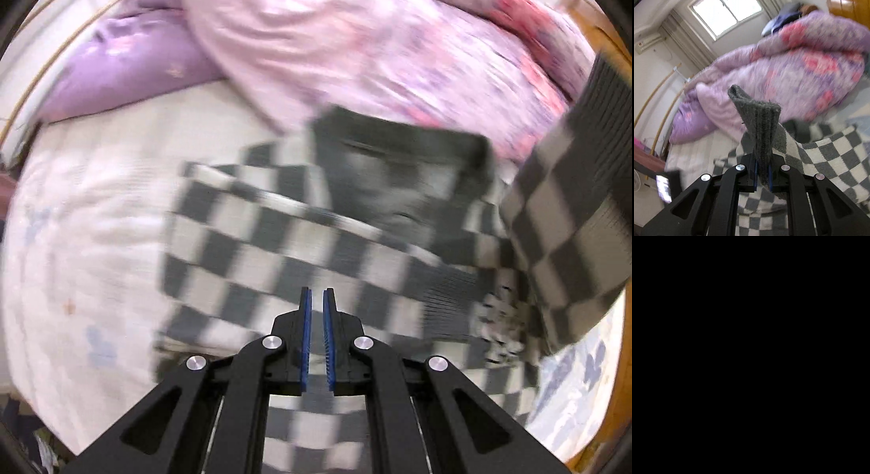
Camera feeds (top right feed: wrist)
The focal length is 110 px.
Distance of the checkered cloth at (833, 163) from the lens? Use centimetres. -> Around 23.1 cm.
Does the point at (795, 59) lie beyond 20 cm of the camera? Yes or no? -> yes
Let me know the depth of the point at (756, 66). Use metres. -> I'd estimate 0.481 m.
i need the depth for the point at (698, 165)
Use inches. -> 22.0 in from the camera.
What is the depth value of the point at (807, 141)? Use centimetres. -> Approximately 30.7 cm.
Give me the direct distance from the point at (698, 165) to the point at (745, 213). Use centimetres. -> Somewhere around 40.6 cm.
